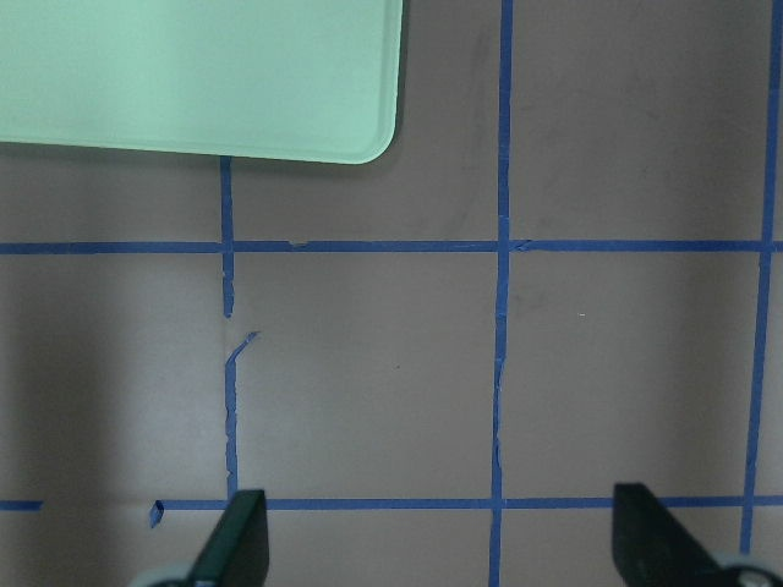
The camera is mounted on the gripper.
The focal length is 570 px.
Along the viewing direction, how far away is the mint-green tray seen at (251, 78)? Roughly is fine.
=> Close to 47cm.
To have my jaws aim straight at the mint-green tray, which way in my camera view: up or down?
=> Up, in the camera frame.
In this picture, the mint-green tray is left of the gripper or right?
=> It's left for the mint-green tray.
